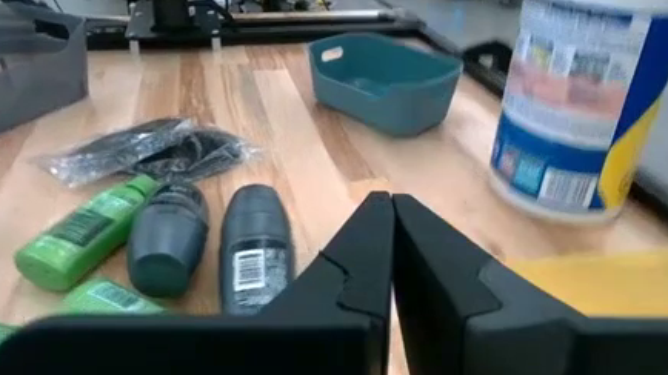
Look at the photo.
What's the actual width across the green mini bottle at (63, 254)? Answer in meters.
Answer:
around 0.035 meters
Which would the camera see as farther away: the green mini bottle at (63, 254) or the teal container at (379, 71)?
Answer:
the teal container
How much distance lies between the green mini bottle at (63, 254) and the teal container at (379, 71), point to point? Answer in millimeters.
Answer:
around 391 millimeters
